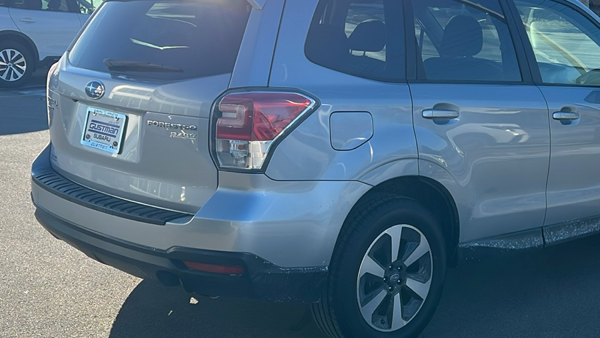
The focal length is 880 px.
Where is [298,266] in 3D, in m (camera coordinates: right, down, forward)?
(-0.01, 0.40, 3.67)

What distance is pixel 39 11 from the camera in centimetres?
1429

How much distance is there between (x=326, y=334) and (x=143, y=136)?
47.4 inches

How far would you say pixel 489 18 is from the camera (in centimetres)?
458

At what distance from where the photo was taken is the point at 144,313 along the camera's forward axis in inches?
185

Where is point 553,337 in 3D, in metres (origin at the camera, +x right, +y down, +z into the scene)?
(1.26, 0.84, 4.30)

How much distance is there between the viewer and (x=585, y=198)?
4920mm

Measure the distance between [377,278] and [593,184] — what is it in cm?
169

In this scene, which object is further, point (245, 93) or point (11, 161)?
point (11, 161)

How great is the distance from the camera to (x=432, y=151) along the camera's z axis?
4060mm

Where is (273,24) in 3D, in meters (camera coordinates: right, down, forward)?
(-0.11, -0.61, 3.73)

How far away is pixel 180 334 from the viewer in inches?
173

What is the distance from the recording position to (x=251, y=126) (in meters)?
3.56

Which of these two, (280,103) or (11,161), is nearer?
(280,103)

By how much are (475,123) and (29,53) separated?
1137cm

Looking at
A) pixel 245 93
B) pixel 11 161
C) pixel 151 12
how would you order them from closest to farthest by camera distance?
1. pixel 245 93
2. pixel 151 12
3. pixel 11 161

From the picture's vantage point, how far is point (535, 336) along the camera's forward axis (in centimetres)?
431

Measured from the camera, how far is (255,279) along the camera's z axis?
362 cm

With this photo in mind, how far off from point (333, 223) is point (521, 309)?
154cm

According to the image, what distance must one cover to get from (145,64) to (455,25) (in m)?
1.56

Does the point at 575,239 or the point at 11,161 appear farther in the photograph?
the point at 11,161

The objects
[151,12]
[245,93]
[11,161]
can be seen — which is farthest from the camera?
[11,161]

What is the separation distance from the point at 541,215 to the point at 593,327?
26.0 inches
